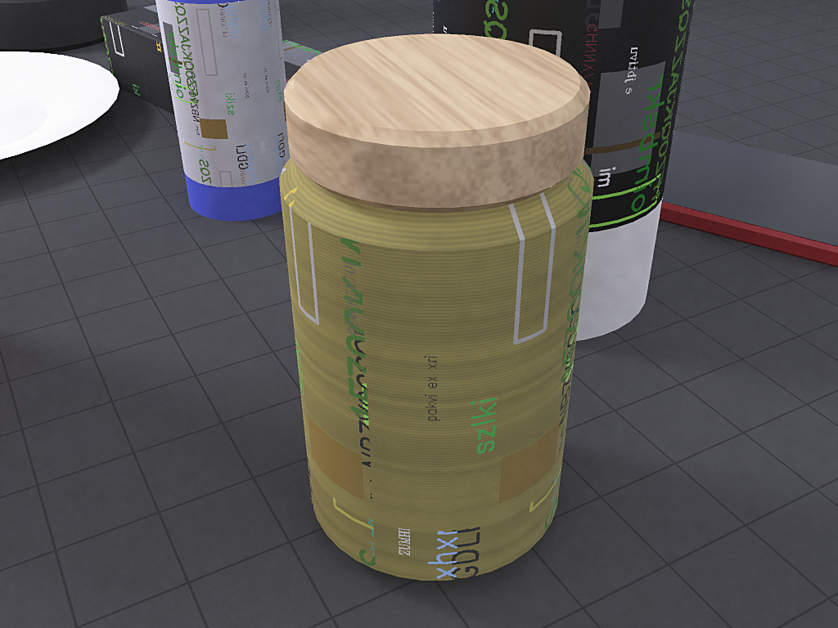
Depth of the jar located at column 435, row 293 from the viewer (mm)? 159
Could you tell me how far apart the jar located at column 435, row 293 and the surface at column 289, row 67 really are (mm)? 271
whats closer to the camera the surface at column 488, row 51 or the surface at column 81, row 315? surface at column 488, row 51
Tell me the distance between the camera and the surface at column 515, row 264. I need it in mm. 159
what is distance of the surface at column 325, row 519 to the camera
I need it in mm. 210
